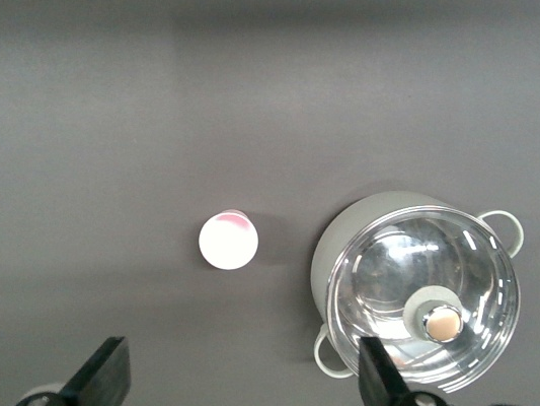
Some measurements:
the knob range from camera (millimetres)	421
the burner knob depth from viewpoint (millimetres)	not found
